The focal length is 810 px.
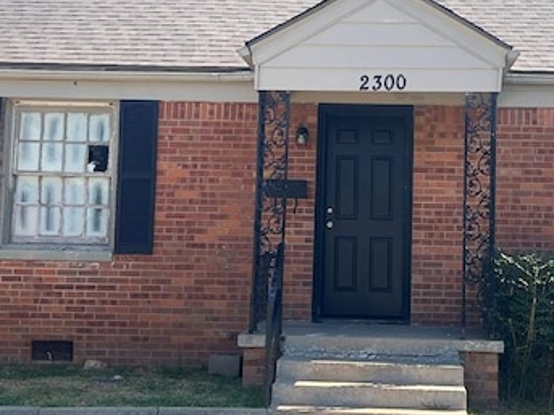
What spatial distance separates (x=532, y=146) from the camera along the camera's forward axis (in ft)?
26.6

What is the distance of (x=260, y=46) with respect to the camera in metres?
7.67

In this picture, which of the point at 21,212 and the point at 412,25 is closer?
the point at 412,25

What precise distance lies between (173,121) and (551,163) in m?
3.99

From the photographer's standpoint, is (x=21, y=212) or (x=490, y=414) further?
(x=21, y=212)

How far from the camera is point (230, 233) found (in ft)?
28.3

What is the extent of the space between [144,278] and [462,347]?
3.43 meters

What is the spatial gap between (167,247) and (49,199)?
4.65ft

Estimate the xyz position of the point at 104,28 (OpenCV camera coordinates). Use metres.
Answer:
(-1.96, -2.05, 9.42)

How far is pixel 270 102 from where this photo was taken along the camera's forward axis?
8322mm

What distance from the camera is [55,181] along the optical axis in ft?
29.6

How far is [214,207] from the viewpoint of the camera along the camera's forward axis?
8.66m

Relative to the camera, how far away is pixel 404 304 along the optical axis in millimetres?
8616

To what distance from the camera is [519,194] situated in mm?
8155

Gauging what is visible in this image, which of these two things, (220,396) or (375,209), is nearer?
(220,396)

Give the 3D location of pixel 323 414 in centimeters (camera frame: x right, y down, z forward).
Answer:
(39, 170, 678)

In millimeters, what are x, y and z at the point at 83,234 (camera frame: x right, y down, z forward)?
(-2062, 286, 9011)

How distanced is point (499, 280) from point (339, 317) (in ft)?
6.66

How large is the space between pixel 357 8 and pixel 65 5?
4099mm

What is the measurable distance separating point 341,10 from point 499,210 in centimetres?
260

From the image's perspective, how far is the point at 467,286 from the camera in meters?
8.22
